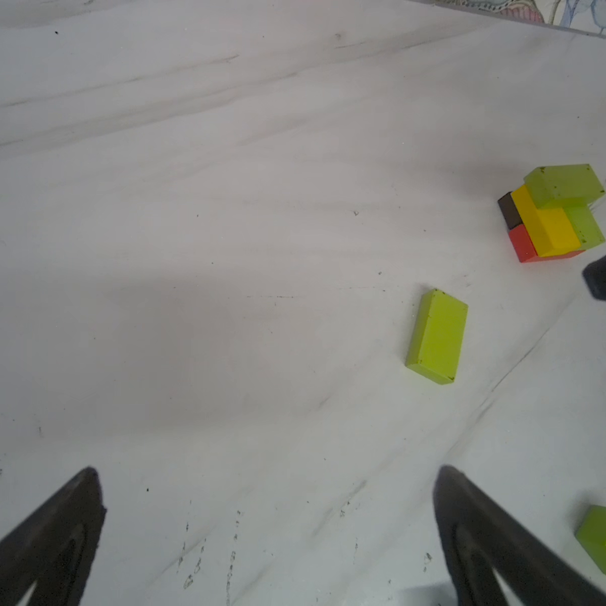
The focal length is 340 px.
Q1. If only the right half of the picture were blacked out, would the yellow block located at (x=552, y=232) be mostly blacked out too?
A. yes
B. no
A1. A

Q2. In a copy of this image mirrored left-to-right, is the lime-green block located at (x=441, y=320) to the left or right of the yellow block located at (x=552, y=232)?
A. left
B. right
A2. B

